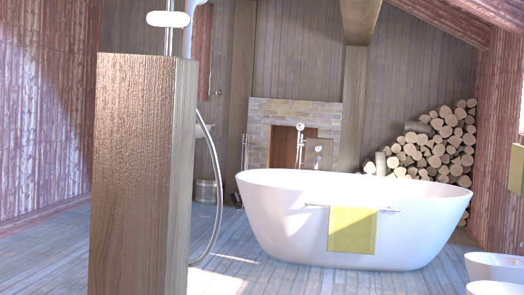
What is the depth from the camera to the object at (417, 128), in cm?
670.8
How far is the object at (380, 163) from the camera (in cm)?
671.6
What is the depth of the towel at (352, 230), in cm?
450.2
